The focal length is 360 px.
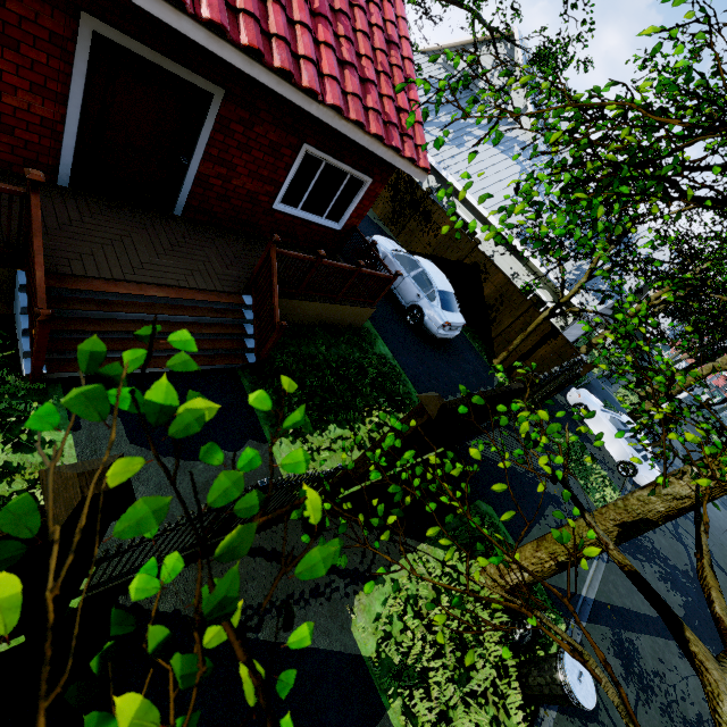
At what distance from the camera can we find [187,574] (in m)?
3.95

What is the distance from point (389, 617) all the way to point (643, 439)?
412cm

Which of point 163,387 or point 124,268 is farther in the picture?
point 124,268

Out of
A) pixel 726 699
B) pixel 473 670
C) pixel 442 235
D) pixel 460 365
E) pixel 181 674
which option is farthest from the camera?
pixel 442 235

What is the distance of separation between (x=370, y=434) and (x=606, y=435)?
12739mm

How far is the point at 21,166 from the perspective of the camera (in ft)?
16.4

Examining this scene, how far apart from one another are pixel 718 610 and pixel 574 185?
4.50 meters

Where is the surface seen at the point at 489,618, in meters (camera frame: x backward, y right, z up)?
(-5.77, 1.99, -4.05)

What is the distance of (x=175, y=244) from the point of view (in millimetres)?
6039

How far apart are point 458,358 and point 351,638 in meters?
9.02

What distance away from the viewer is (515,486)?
9141 millimetres

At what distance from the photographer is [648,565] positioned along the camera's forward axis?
35.9 feet

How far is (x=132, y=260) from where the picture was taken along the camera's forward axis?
5.23 m

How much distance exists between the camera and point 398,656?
474 centimetres

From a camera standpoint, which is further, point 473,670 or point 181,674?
point 473,670

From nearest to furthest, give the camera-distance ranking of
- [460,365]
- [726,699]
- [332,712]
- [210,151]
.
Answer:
[726,699], [332,712], [210,151], [460,365]

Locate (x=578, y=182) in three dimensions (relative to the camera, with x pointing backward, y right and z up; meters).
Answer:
(-4.06, 2.40, 2.02)

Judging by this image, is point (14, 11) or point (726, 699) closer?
point (726, 699)

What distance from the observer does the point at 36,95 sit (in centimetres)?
455

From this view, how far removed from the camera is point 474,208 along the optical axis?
648 inches

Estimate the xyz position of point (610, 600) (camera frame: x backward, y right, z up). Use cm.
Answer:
(-859, 584, -559)

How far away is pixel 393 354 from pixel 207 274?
16.7 ft

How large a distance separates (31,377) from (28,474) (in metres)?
1.08
